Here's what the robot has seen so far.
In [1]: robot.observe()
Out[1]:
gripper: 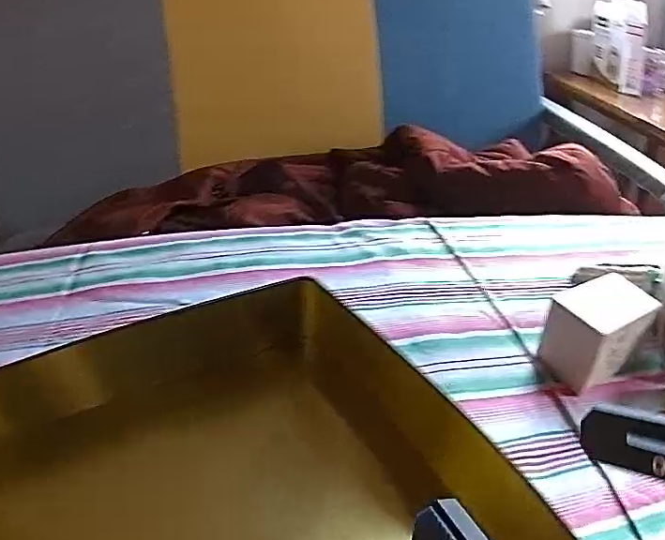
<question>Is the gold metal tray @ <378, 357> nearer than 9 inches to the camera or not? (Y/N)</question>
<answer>N</answer>
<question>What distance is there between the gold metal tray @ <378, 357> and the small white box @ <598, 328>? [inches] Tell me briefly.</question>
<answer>Close to 6.2 inches.</answer>
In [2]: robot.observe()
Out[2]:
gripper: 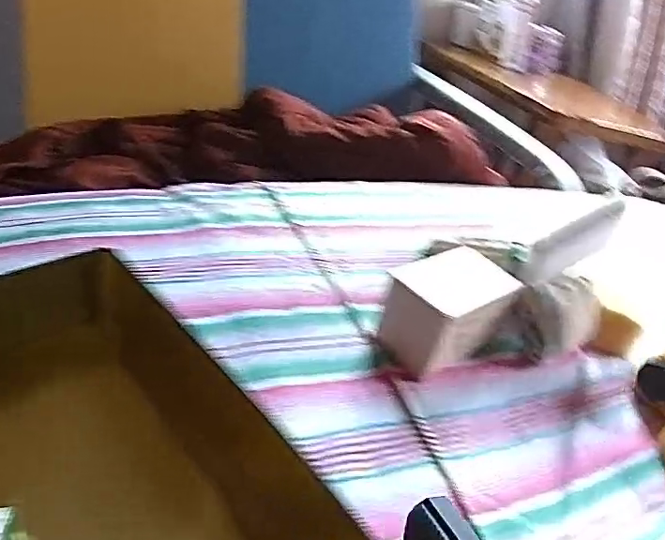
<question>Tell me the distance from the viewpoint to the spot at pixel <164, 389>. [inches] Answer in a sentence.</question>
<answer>The depth is 12.0 inches.</answer>
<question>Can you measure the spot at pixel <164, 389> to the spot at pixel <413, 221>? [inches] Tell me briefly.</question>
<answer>12.6 inches or so.</answer>
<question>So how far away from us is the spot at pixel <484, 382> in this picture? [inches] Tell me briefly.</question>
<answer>Roughly 14.8 inches from the viewpoint.</answer>
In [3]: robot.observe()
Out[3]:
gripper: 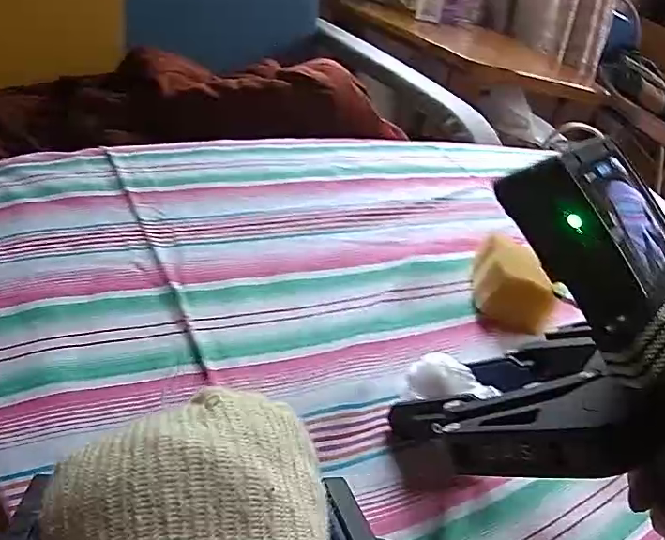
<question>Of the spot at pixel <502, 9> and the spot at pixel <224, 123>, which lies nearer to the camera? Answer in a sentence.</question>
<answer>Pretty sure it's the spot at pixel <224, 123>.</answer>
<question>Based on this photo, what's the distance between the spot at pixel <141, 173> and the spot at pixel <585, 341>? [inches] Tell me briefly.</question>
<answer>~13.1 inches</answer>
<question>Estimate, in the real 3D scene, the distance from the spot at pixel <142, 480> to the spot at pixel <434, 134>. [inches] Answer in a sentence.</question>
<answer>They're about 32.5 inches apart.</answer>
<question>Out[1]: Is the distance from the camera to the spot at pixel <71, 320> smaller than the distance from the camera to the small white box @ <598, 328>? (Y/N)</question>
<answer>N</answer>
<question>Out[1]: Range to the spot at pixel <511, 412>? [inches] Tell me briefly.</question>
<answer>Maybe 14.0 inches.</answer>
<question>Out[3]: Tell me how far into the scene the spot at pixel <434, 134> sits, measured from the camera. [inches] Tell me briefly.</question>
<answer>Depth: 33.5 inches.</answer>
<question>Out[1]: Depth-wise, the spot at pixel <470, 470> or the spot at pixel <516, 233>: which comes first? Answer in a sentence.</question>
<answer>It looks like the spot at pixel <470, 470> is nearer.</answer>
